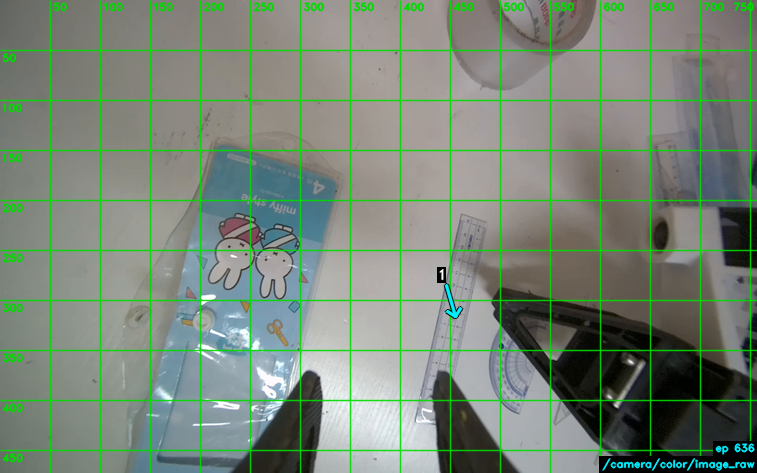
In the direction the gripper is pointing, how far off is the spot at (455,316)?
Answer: 10.6 cm.
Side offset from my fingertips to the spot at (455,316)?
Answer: 6.5 cm right.
